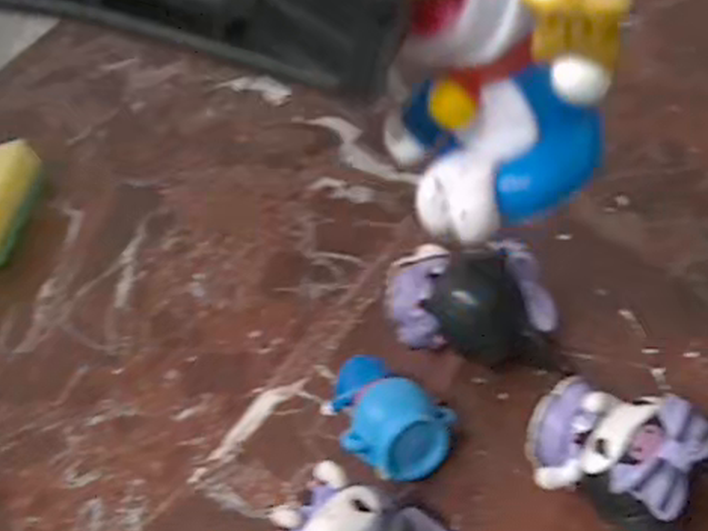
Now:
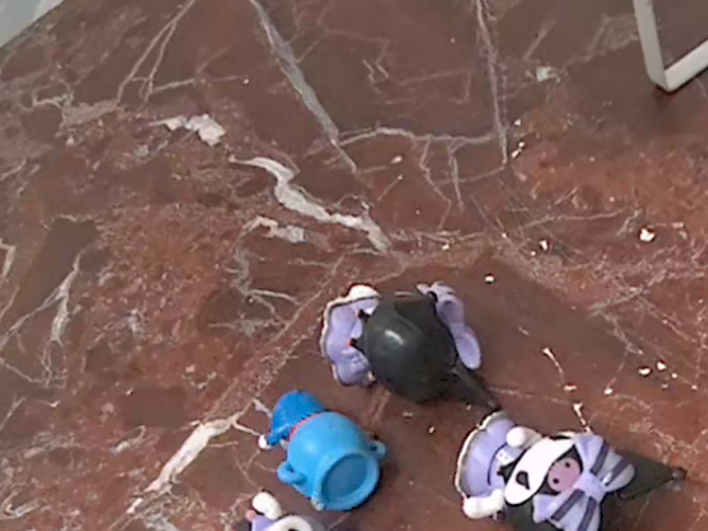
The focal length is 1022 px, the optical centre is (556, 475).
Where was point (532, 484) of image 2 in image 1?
[611, 453]
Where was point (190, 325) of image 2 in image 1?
[255, 289]
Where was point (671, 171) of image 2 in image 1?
out of view
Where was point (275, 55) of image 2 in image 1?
hidden
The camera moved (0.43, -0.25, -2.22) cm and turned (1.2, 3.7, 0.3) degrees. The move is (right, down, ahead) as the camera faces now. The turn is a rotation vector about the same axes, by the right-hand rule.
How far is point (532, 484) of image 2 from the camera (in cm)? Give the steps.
Same point in image 1: (611, 453)
Lens distortion: small
Without the rotation = (611, 453) rotated by (-1.2, -3.7, -0.3) degrees = (545, 474)
Parallax in x = 545 − 532 = 13 px
Pixels from centre = 545 − 556 = -11 px
Depth = (focal length × move right − pixels from centre × move ahead) / parallax = (1022 × 0.43 − (-11) × (-2.22)) / 13 = (439.46 − 24.42) / 13 = 415.04 / 13 = 31.9 cm
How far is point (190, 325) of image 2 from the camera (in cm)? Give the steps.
Same point in image 1: (255, 289)
Lens distortion: small, but non-square pixels can throw off triangulation
Depth ≈ 44.7 cm
